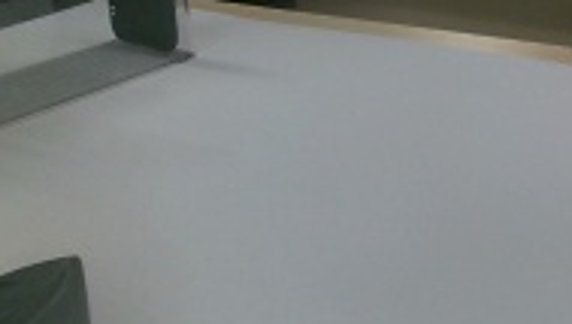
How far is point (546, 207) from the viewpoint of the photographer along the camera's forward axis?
0.922ft

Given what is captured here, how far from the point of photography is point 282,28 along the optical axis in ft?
1.860

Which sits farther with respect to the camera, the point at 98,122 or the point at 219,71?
the point at 219,71

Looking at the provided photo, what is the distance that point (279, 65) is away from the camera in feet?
1.585

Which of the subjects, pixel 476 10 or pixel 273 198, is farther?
pixel 476 10

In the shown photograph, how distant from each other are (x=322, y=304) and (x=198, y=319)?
0.045 m

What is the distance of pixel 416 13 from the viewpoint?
1.752m

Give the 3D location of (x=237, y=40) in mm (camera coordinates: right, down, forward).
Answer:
(-37, -96, 549)

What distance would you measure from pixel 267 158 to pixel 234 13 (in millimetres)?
342

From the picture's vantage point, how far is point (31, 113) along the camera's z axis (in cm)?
43.8

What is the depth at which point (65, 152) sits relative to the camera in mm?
381

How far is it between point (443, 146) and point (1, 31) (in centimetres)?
26.6

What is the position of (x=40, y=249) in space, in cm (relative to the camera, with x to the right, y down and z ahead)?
(-10.5, 3.9, 29.2)

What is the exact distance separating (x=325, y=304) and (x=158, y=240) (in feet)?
0.287

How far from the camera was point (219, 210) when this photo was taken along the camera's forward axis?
30.8 cm

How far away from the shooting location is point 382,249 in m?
0.265

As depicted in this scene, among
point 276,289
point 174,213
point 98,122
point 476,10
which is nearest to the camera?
point 276,289

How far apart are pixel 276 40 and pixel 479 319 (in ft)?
1.179

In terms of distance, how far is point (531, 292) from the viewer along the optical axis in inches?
9.08

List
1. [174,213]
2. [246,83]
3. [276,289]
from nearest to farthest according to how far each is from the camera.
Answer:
[276,289]
[174,213]
[246,83]

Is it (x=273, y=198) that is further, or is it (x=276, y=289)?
(x=273, y=198)

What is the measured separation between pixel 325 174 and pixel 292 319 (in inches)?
4.36

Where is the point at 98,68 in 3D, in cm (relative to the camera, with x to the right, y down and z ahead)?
(-12.5, -6.2, 46.5)
